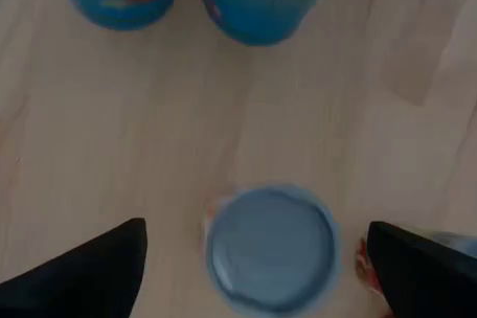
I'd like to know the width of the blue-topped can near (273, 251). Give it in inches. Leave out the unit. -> 2.5
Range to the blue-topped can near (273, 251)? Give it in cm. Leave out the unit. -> 15.9
